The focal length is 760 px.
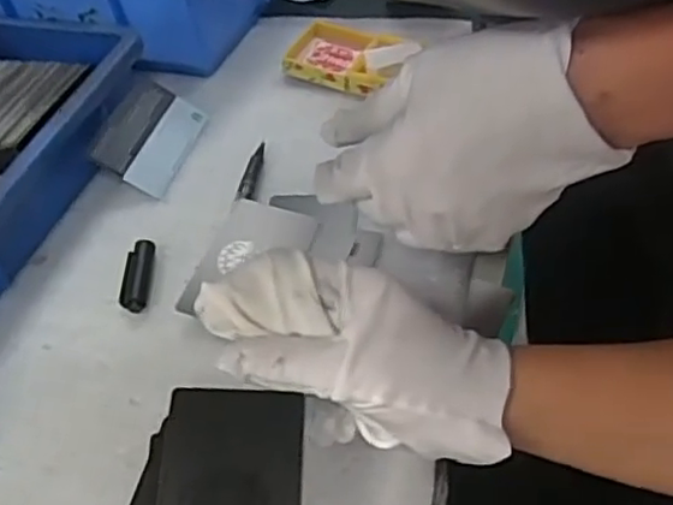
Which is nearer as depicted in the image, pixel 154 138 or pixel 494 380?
pixel 494 380

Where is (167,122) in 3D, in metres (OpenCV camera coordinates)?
(-0.114, -0.089, 0.524)

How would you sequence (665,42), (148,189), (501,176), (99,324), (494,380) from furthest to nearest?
(148,189)
(99,324)
(494,380)
(501,176)
(665,42)

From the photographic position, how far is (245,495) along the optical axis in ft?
1.01

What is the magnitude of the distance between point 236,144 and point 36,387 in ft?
0.65

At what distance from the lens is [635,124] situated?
0.28 meters

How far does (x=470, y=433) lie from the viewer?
331 mm

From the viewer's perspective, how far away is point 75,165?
18.60 inches

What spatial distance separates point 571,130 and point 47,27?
39.9 cm

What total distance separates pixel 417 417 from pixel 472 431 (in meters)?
0.03

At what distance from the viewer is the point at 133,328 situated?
42.6cm

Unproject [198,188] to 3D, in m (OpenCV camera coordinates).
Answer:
(-0.088, -0.042, 0.498)

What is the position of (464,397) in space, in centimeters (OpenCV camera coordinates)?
(5.5, 6.2, 33.0)

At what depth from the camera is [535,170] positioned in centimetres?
30.0

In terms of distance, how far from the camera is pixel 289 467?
315 millimetres

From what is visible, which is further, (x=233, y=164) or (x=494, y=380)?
(x=233, y=164)

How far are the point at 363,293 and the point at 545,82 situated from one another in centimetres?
11.8

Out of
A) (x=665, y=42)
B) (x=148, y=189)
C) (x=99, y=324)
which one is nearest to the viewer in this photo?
(x=665, y=42)

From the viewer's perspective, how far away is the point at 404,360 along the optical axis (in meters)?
0.32

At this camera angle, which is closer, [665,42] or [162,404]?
[665,42]

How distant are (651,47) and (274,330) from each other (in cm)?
19.0

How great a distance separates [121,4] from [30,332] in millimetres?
240

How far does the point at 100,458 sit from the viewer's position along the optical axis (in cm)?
38.2
